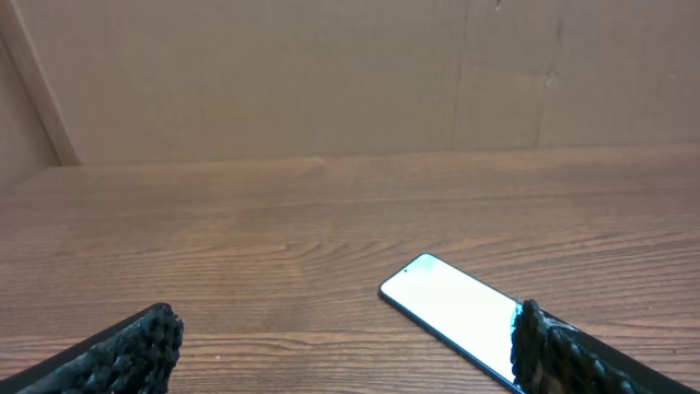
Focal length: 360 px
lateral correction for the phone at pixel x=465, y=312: 99 mm to the right
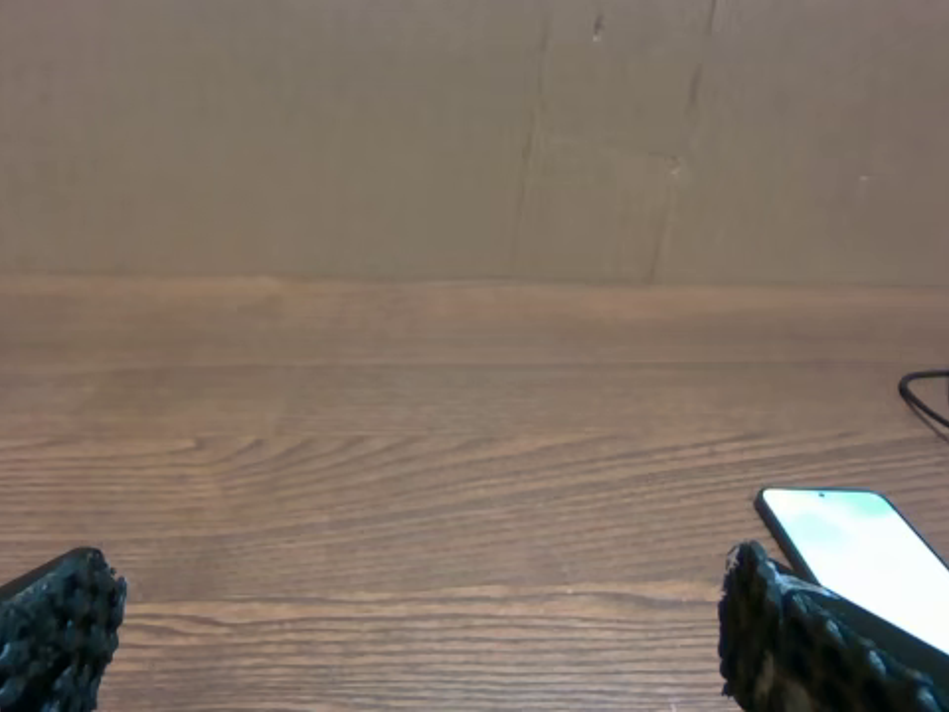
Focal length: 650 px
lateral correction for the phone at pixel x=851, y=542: 224 mm to the right
